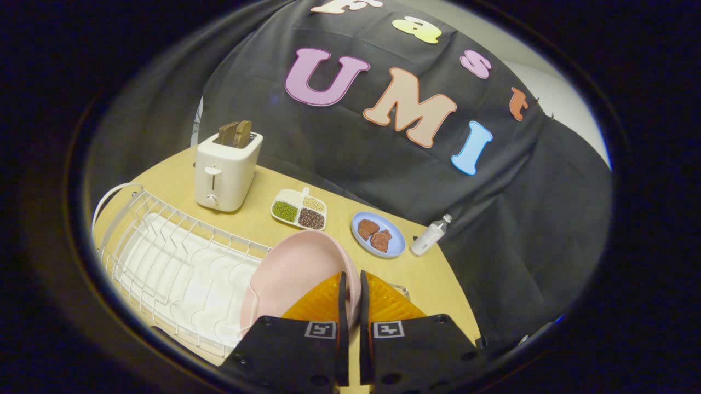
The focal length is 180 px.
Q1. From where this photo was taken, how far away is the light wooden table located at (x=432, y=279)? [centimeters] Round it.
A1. About 53 centimeters from the camera.

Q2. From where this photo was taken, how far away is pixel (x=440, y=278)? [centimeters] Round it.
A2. About 55 centimeters from the camera.

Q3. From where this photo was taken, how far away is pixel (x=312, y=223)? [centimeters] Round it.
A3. About 50 centimeters from the camera.

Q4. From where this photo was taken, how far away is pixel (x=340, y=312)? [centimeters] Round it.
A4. About 8 centimeters from the camera.

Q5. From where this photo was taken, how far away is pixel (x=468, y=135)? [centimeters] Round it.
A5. About 71 centimeters from the camera.

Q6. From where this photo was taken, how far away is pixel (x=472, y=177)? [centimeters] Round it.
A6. About 82 centimeters from the camera.

